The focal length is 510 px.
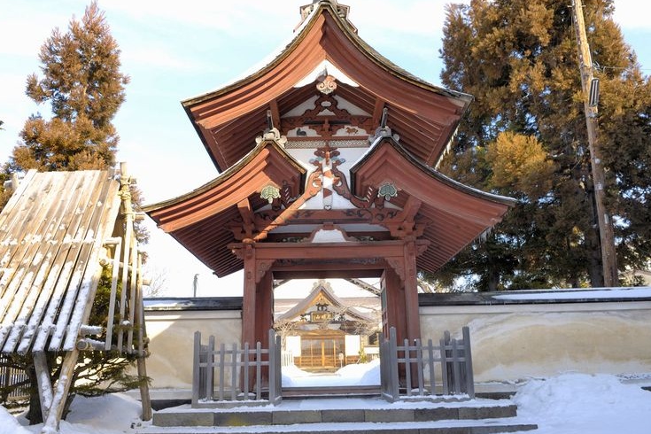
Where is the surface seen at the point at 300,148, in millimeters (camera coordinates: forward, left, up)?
(9304, 448, 1241)

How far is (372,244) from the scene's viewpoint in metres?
8.53

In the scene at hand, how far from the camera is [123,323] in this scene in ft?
21.3

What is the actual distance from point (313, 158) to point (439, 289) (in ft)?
51.9

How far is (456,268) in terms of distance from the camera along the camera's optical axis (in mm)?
20489

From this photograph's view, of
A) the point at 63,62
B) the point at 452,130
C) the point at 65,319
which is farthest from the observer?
the point at 63,62

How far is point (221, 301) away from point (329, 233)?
236cm

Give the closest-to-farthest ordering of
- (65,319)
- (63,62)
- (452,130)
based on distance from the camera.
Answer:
(65,319)
(452,130)
(63,62)

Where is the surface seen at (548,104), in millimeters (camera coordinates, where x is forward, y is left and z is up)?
(20179, -8748, 4391)

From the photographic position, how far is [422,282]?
26.7m

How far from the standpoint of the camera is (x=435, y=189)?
7.86 meters

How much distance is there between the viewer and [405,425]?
6.14m

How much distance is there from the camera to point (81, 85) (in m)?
21.4

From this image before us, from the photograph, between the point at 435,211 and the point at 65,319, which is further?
the point at 435,211

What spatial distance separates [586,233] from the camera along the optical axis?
58.8ft

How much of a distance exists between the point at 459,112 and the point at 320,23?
2735mm

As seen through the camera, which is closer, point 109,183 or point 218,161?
point 109,183

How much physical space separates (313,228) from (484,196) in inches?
115

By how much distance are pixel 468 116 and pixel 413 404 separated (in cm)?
1824

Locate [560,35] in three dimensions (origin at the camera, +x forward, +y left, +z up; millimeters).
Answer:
(21304, -9712, 7495)

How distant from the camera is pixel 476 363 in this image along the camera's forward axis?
884cm

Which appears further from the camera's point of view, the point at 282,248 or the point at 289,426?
the point at 282,248

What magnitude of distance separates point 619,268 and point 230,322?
50.8ft
